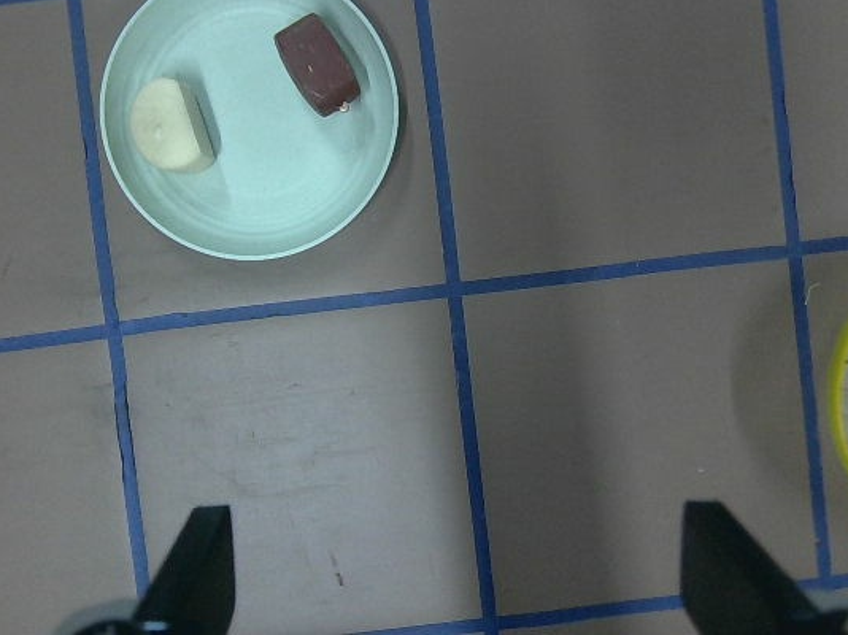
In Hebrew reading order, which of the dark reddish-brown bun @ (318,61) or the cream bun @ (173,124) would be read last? the cream bun
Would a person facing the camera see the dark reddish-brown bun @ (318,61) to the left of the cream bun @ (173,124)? yes
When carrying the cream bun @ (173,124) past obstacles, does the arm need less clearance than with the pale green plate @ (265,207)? yes
